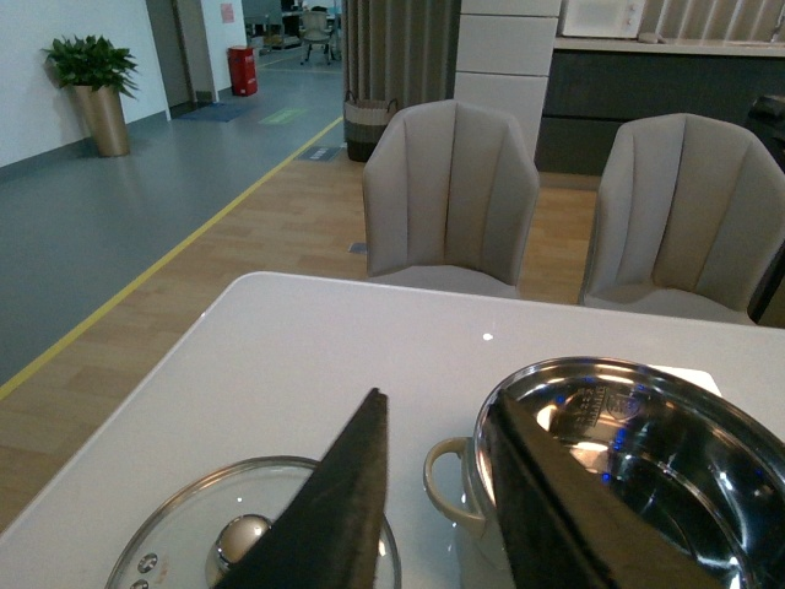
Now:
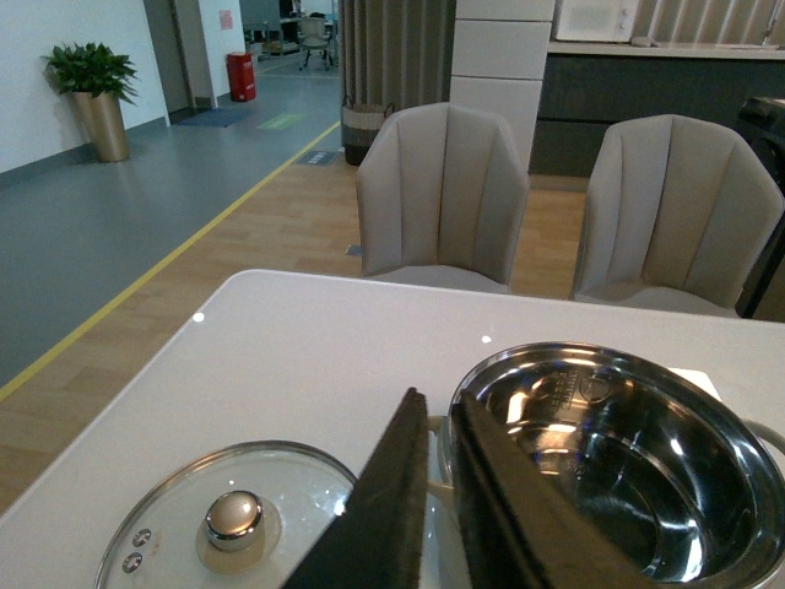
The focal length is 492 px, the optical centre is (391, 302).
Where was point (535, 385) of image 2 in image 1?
[566, 402]
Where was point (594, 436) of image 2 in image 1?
[627, 457]
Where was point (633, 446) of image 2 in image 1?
[667, 469]
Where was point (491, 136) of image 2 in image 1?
[500, 135]
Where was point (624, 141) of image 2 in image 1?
[636, 141]
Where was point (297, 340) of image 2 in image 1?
[306, 347]
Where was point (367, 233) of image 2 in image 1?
[373, 233]
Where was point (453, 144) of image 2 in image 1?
[461, 142]
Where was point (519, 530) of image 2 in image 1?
on the gripper
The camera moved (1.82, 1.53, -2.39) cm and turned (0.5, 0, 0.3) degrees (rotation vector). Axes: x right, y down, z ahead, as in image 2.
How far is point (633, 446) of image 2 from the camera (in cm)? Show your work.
Same point in image 1: (667, 469)
Lens distortion: small
Corrected for the turn = (667, 469) rotated by (-0.5, 0, -0.3) degrees = (669, 472)
Disparity in x = 669 - 633 = 36 px
Pixels from centre = 669 - 391 = 278 px
Depth = (focal length * move right - pixels from centre * move ahead) / disparity = (492 * 1.82 - 278 * (-2.39)) / 36 = (895.44 - (-664.42)) / 36 = 1559.86 / 36 = 43.3 cm
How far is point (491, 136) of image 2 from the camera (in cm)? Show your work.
Same point in image 1: (500, 135)
Lens distortion: small
Corrected for the turn = (500, 135) rotated by (-0.5, 0, -0.3) degrees = (499, 139)
Disparity in x = 499 - 491 = 8 px, too small to triangulate
Depth by eye ~ 134.5 cm
